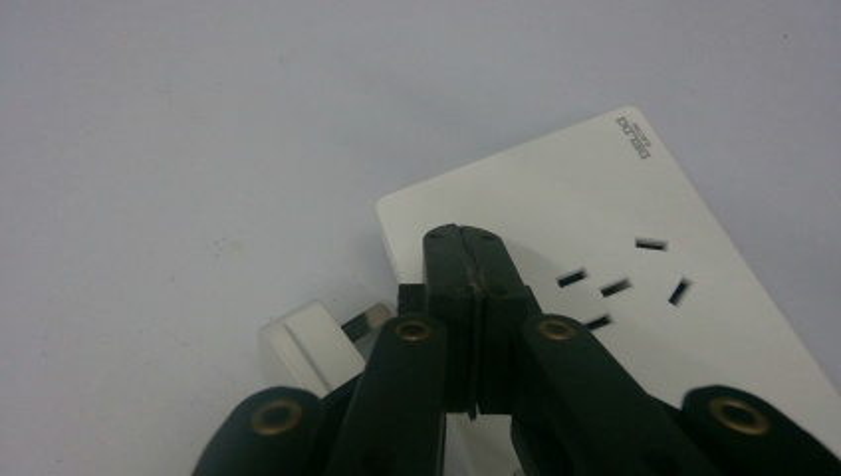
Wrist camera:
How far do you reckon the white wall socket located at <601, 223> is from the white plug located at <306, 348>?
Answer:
8.2 cm
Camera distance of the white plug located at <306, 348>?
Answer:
10.1 cm
